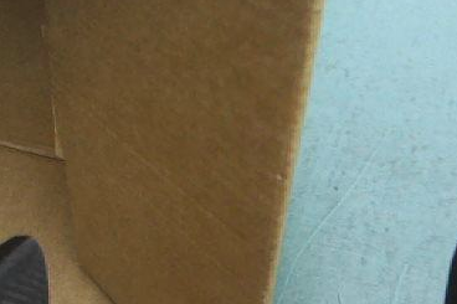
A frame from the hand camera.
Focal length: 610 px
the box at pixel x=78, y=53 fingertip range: 10 centimetres
